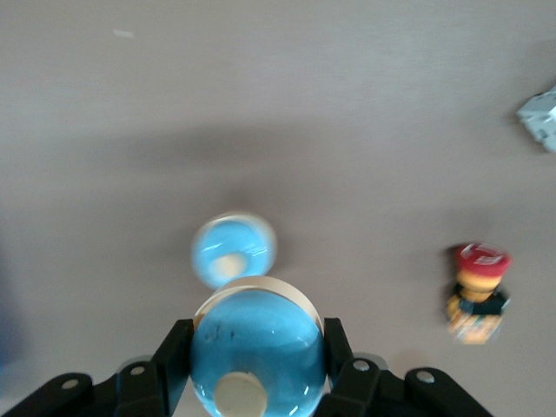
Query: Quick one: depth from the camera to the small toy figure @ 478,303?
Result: The depth is 26.9 centimetres.
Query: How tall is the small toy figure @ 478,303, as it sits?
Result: It stands 3.2 centimetres high.
